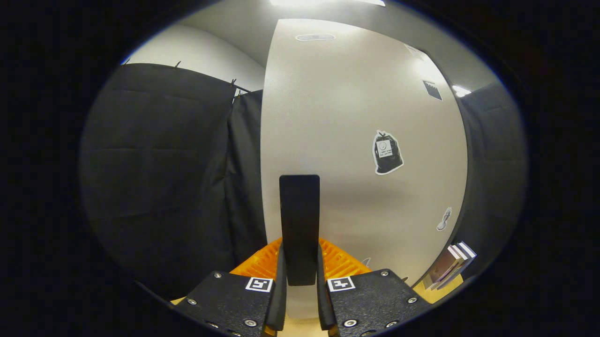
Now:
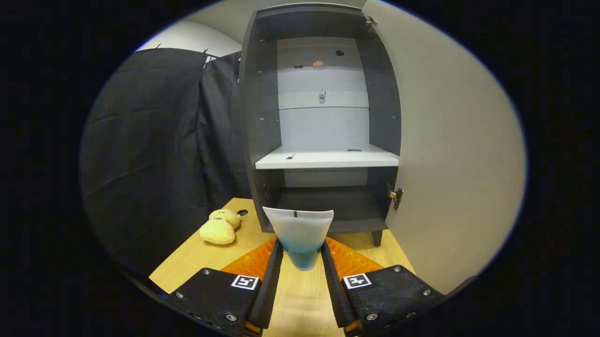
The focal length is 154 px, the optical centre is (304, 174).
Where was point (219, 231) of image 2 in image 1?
hidden
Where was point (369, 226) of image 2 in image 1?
hidden
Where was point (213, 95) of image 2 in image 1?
[245, 140]
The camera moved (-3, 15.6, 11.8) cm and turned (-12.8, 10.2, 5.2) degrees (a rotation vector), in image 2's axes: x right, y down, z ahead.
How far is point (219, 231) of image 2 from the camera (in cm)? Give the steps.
In image 1: hidden, so can't triangulate
Estimated depth ≈ 40.0 cm
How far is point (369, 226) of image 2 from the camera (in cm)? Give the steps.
In image 1: hidden, so can't triangulate
Estimated depth ≈ 34.1 cm
